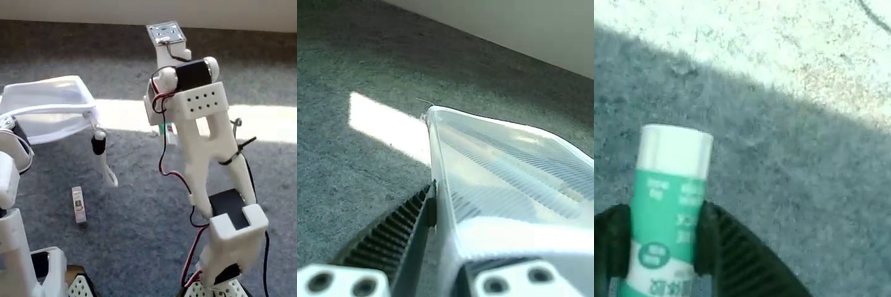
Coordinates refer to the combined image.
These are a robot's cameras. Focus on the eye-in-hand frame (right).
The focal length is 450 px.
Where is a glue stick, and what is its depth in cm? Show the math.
Position in the image: (670, 183)
Edges: (630, 246), (693, 256)
Apparent span = √((693 − 630)² + (256 − 246)²) = 64 px
Physical span ≈ 1.8 cm
Distance from the camera = focal length × physical span / apparent span = 450 × 1.8 / 64 = 12.7 cm
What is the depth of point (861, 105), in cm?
23.5
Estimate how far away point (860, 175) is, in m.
0.241
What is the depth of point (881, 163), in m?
0.240
